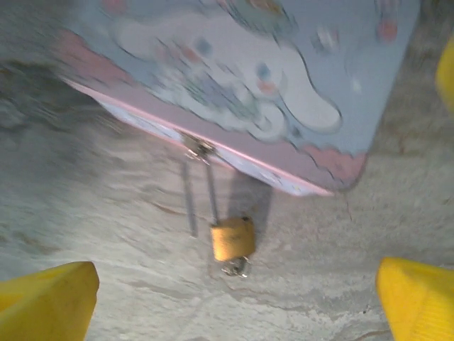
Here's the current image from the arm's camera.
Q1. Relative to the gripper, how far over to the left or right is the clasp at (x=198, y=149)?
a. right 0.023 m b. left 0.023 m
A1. b. left 0.023 m

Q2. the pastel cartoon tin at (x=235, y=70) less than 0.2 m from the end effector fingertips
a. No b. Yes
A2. b. Yes

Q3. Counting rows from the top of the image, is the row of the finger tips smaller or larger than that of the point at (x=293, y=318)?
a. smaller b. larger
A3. a. smaller

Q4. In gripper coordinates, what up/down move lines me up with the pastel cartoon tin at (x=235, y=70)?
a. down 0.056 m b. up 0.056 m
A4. b. up 0.056 m

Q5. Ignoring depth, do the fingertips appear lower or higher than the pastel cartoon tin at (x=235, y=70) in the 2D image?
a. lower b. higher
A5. a. lower

